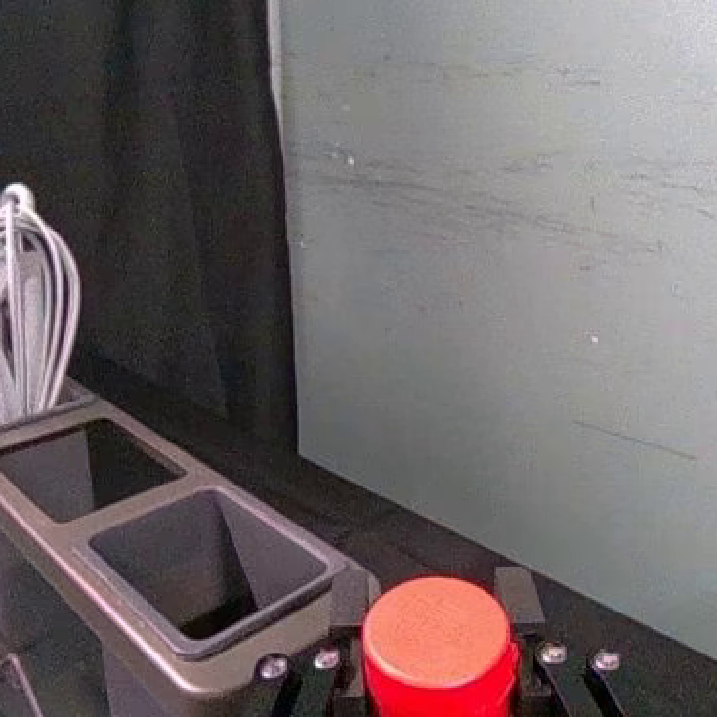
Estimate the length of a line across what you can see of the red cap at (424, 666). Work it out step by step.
Physical span: about 2.8 cm
Edges: (362, 666), (520, 666)
Span in the image = 520 - 362 = 158 px
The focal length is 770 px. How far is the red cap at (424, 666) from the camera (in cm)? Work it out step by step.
Distance = focal length * physical span / span in the image = 770 * 2.8 / 158 = 13.6 cm
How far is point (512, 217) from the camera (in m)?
0.776
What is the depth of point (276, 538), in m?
0.225
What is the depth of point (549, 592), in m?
0.450
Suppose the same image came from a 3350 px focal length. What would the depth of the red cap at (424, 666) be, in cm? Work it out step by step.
Distance = focal length * physical span / span in the image = 3350 * 2.8 / 158 = 59.4 cm
